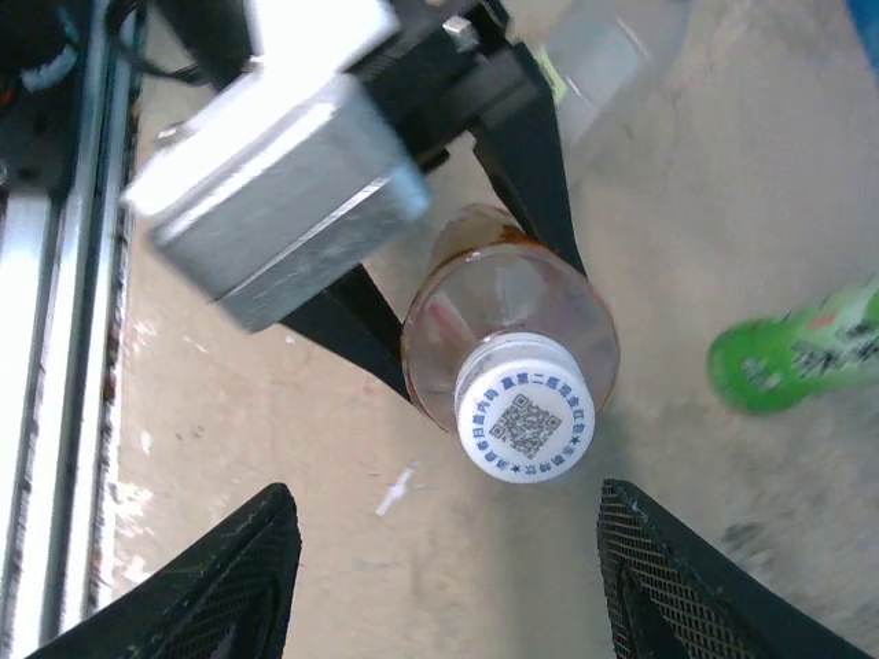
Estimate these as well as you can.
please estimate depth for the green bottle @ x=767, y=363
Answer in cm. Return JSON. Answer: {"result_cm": 35.2}
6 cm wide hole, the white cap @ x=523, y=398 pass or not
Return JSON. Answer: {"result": true}
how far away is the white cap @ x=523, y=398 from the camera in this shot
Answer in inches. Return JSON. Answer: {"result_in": 4.3}
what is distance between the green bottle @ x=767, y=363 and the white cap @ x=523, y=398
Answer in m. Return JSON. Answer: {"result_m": 0.312}
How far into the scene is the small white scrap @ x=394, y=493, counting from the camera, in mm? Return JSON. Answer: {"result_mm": 317}
